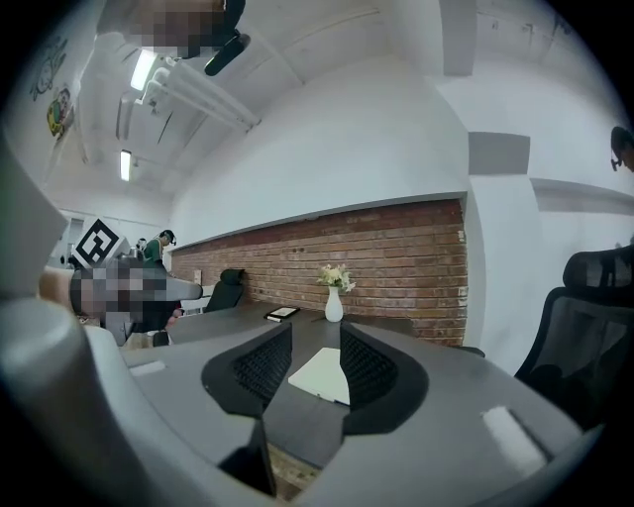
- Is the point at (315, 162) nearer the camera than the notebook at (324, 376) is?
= No.
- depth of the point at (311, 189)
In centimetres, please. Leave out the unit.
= 97.1
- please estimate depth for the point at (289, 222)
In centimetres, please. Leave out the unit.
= 121.1
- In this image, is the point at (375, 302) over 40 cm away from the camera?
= Yes.
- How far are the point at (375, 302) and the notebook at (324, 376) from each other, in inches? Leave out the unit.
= 23.8
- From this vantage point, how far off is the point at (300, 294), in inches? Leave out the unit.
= 43.4
